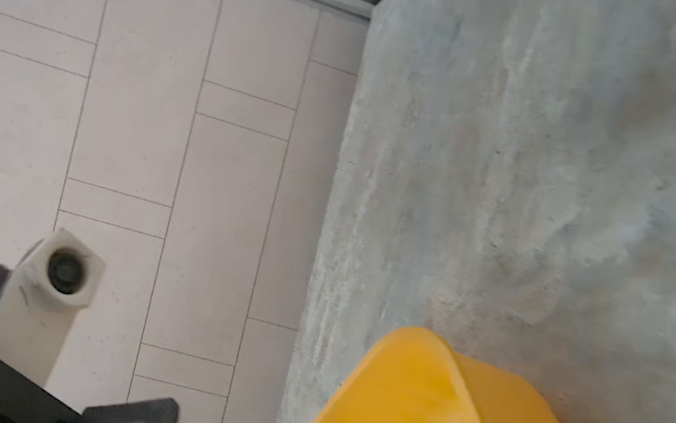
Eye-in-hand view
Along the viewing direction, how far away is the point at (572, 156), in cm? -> 31.7 cm
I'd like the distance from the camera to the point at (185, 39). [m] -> 0.601 m
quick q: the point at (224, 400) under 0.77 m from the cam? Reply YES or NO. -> YES
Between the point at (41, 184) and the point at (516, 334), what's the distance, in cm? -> 49.2 cm
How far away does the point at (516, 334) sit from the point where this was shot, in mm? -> 309 mm
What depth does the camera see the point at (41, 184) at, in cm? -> 52.2 cm
